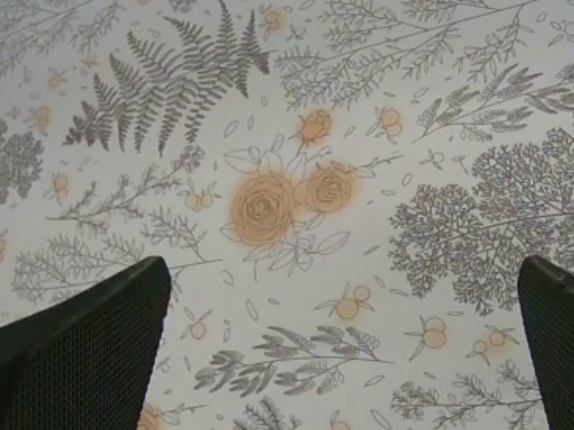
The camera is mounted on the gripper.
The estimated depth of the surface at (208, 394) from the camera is 13.5 inches.
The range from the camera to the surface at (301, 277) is 13.2 inches.
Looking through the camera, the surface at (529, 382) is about 10.8 inches away.
